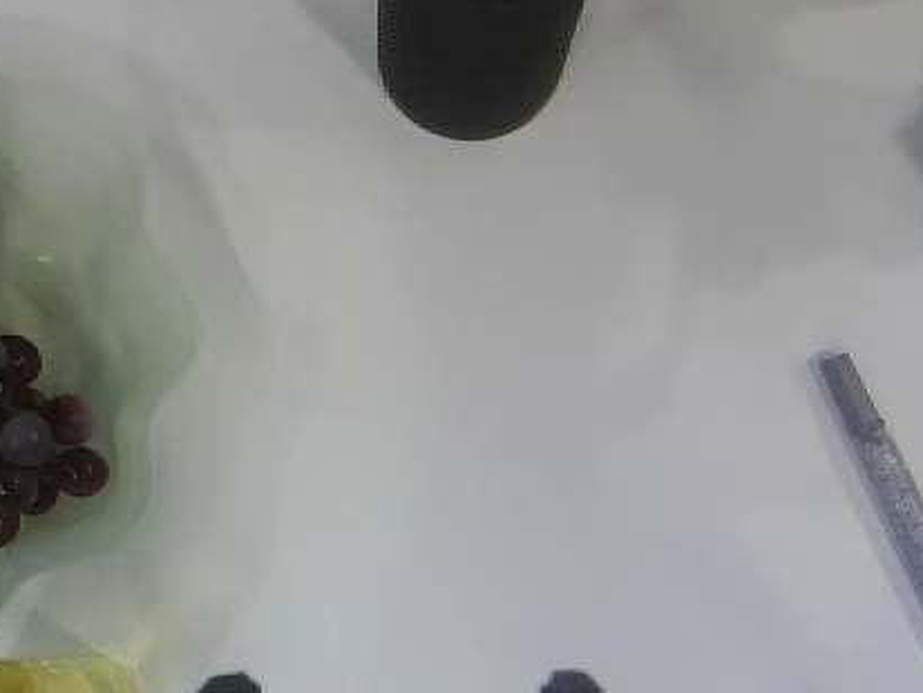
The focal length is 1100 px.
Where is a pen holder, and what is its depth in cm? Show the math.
Location: (470, 61)
Endpoints: (378, 50), (566, 50)
Size in the image = 566 - 378 = 188 px
Real size ≈ 7.5 cm
Depth = focal length · real size / size in the image = 1100 · 7.5 / 188 = 43.9 cm
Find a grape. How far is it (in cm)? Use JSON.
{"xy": [23, 441], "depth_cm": 36.9}
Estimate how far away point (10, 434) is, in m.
0.37
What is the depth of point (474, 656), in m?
0.43
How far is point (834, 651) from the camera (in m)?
0.43
